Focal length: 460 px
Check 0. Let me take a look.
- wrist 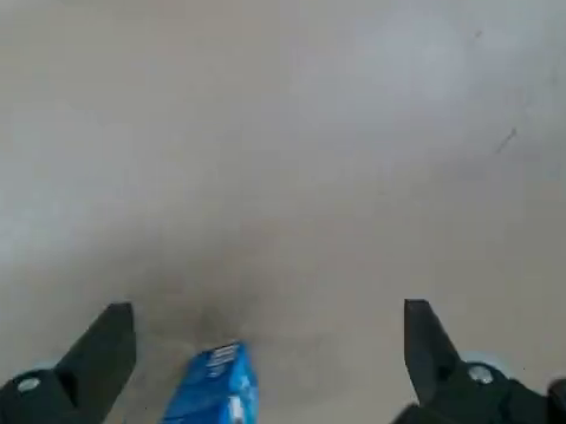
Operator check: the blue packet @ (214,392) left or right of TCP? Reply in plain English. My answer: left.
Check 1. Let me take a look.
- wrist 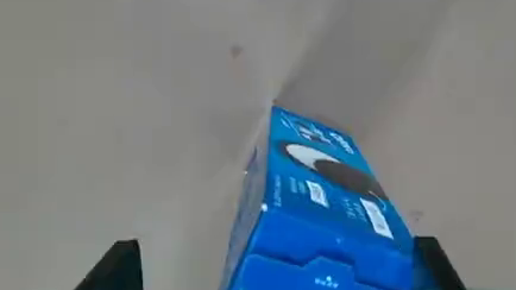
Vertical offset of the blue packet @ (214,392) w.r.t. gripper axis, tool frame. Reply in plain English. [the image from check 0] Around 0.176 metres down, I think.
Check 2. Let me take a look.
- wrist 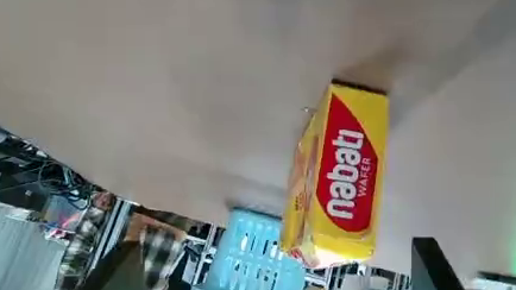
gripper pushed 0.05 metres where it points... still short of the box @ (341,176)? yes
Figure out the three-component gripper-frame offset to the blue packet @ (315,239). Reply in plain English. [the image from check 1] Shift 0.012 metres right, 0.004 metres up and 0.006 metres back.
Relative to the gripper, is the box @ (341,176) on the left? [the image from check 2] no
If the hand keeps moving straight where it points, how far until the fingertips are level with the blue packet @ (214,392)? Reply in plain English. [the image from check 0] About 0.203 metres along the axis.
